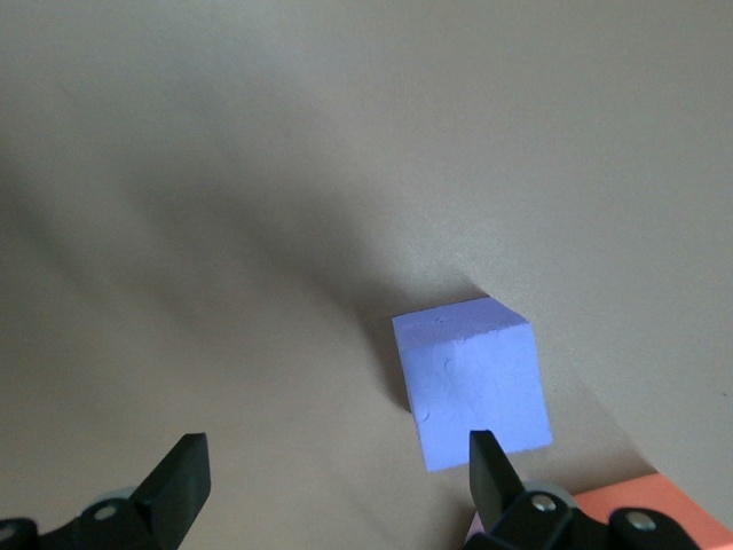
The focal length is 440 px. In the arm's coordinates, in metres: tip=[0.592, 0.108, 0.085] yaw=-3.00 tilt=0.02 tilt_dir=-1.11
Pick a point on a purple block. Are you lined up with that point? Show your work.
Purple block: pixel (477, 385)
Where the gripper would land: (350, 365)
Gap right in the picture ≈ 0.059 m
Gap up in the picture ≈ 0.008 m, after correcting for the viewing angle (in raw pixels, the point is below the landing spot)
Picture right, in the arm's axes = (cos(yaw), sin(yaw)) = (cos(-3.00), sin(-3.00)) = (-0.990, -0.141)
Picture up, in the arm's axes = (-sin(yaw), cos(yaw)) = (0.141, -0.990)
Move = gap right × picture right + gap up × picture up = 0.059 × (-0.990, -0.141) + 0.008 × (0.141, -0.990) = (-0.057, -0.016) m
Target = tip + move = (0.592, 0.108) + (-0.057, -0.016) = (0.535, 0.092) m
Distance to move = √((-0.057)² + (-0.016)²) = 0.059 m
Lined up (within 0.02 m)? 0.059 ≥ 0.02, so no
